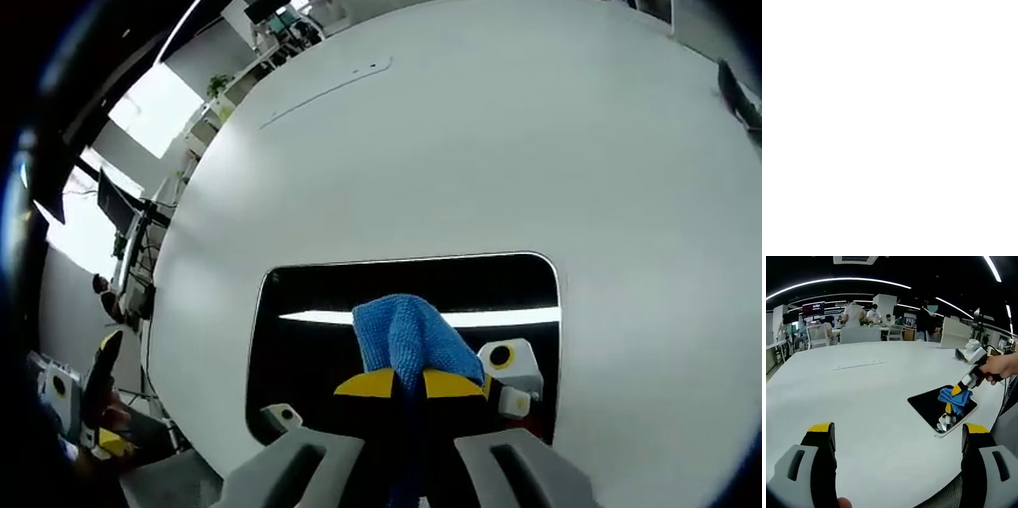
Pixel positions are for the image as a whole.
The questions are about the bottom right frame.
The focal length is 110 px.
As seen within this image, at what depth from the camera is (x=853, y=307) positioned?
1.917m

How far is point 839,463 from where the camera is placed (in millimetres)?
168

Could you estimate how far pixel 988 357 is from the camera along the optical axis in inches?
9.65

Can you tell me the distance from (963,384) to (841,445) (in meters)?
0.377

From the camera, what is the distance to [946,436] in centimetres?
23.8

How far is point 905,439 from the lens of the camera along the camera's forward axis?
0.776 feet

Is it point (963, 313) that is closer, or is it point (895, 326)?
point (895, 326)

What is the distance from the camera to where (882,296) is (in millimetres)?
3856

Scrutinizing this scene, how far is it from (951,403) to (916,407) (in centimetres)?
11.9

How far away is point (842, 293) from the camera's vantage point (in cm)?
353.3

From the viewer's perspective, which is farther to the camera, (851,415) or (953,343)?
(953,343)

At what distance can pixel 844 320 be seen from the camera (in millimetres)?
2009

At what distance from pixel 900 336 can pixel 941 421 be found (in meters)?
3.674

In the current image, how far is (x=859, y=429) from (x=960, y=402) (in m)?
0.304

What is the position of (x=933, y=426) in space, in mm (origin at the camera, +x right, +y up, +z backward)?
(109, -118, -268)

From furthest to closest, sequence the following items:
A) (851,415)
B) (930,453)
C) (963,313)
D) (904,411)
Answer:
(963,313) > (904,411) > (851,415) > (930,453)

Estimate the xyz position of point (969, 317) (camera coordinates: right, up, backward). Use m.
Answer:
(3.814, 3.274, -3.879)
